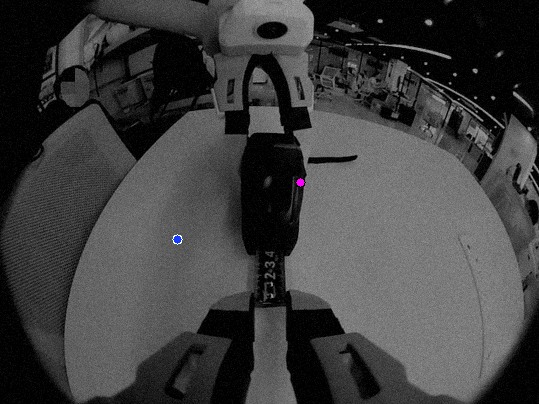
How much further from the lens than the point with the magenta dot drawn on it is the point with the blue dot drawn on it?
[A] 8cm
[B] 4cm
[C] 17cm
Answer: [B] 4cm
